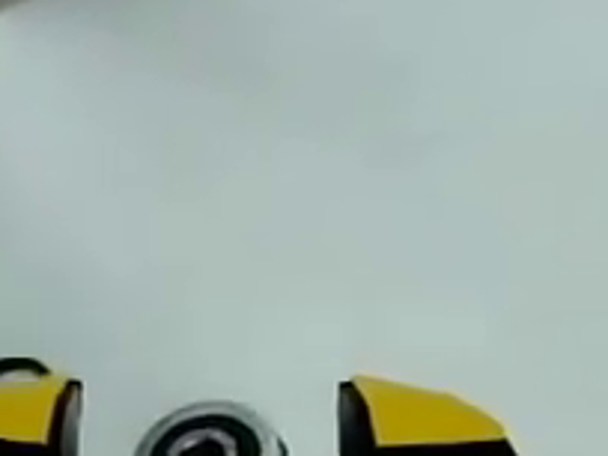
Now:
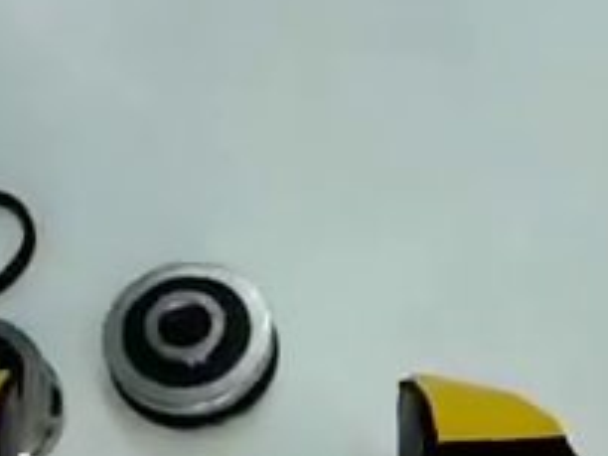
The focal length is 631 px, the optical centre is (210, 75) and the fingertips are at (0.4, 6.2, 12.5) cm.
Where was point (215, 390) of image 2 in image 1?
out of view
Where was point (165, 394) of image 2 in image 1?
out of view
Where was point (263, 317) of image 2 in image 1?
[271, 439]
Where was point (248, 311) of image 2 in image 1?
[258, 437]
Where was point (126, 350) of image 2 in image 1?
out of view
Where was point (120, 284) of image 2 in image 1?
[142, 429]
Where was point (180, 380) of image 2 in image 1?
out of view
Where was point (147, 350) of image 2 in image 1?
out of view
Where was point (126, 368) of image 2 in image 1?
out of view
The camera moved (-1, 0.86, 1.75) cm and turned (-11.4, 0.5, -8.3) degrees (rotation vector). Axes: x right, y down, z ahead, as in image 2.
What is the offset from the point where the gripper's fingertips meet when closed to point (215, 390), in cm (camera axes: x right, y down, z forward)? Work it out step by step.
Match in image 1: out of view, so can't triangulate
Estimated depth ≈ 13.0 cm
Right of the camera ≈ 0.1 cm
Down from the camera ≈ 7.1 cm
Offset = (right, down, depth) − fingertips = (0.1, 7.1, 13.0) − (0.4, 6.2, 12.5) = (-0.3, 0.9, 0.5) cm
If I closed now, would that point be between the fingertips? yes
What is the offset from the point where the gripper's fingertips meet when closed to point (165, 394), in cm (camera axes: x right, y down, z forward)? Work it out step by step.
Match in image 1: out of view, so can't triangulate
Estimated depth ≈ 13.2 cm
Right of the camera ≈ -1.0 cm
Down from the camera ≈ 7.4 cm
Offset = (right, down, depth) − fingertips = (-1.0, 7.4, 13.2) − (0.4, 6.2, 12.5) = (-1.4, 1.2, 0.7) cm
If I closed now, would that point be between the fingertips? maybe
